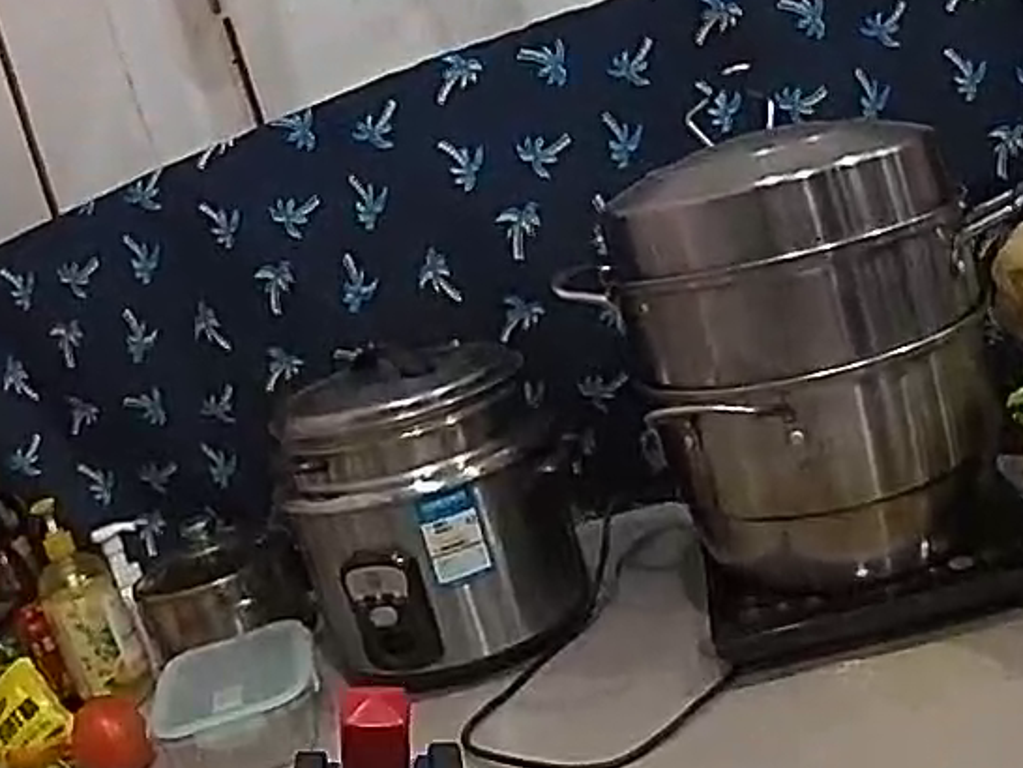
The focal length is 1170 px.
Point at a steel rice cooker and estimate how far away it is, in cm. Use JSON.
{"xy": [420, 467], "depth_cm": 96.0}
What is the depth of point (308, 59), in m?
1.247
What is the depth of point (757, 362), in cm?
78.6
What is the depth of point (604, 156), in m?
1.101
